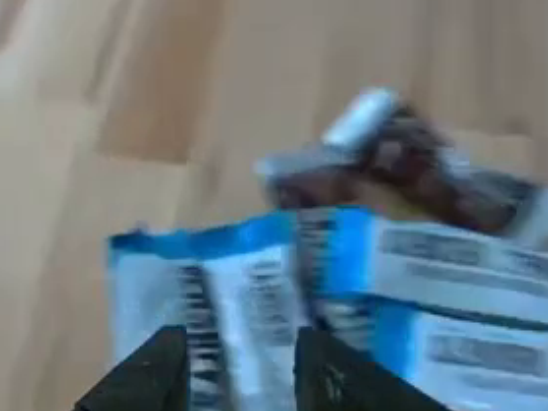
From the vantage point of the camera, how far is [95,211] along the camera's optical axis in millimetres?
236

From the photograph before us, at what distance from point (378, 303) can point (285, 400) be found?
4.3cm

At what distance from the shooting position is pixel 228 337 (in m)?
0.199

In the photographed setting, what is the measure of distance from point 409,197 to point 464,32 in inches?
3.21

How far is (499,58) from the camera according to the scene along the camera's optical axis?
266mm

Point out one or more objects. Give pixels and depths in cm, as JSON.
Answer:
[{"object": "blue candy", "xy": [207, 331], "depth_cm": 20.2}]

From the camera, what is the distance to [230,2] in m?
0.280

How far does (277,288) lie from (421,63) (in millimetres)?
115

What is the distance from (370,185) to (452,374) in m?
0.075

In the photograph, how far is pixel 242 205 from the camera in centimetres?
23.7

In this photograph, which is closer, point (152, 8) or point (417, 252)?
point (417, 252)

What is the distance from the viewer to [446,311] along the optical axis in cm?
20.5

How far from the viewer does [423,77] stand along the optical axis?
26.2 centimetres

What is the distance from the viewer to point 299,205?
0.737ft

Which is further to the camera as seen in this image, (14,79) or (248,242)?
(14,79)

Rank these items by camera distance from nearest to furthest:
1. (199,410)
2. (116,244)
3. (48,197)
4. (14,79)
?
(199,410) → (116,244) → (48,197) → (14,79)

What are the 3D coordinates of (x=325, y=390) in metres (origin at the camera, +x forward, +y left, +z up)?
(0.088, -0.007, -0.025)

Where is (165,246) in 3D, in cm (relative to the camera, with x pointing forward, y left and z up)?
(21.8, 3.8, -1.4)
